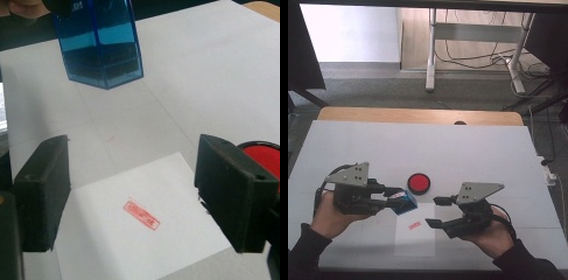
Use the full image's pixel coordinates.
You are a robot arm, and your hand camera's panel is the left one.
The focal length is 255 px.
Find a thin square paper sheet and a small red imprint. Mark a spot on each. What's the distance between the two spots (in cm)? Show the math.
Thin square paper sheet: pixel (138, 232), depth ≈ 22.1 cm
Small red imprint: pixel (141, 214), depth ≈ 23.3 cm
Gap in the image plane ≈ 1.4 cm
Depth gap = 23.3 - 22.1 = 1.2 cm
Total distance = √(gap in the image plane² + depth gap²) = √(1.4² + 1.2²) = 1.8 cm
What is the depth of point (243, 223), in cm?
7.3
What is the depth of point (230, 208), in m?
0.078
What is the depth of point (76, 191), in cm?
25.5
